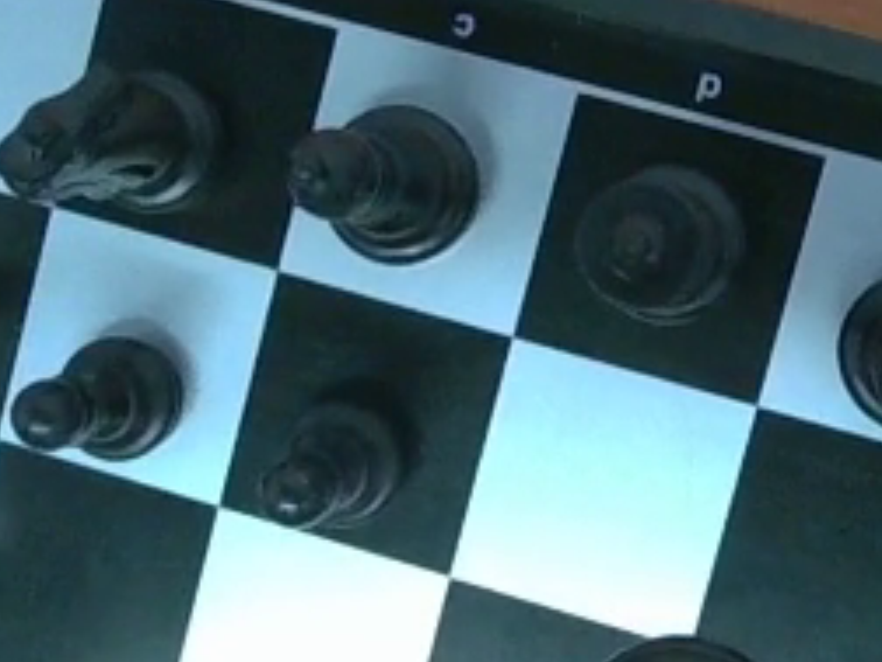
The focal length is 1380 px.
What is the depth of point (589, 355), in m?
0.171
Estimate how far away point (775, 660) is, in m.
0.170
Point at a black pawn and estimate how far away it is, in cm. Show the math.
Location: (110, 404)
Endpoints: (15, 399), (180, 399)
Size in pixels = 180 - 15 = 165 px
Physical size ≈ 2.0 cm
Depth = focal length × physical size / size in pixels = 1380 × 2.0 / 165 = 16.7 cm
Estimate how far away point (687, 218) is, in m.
0.162
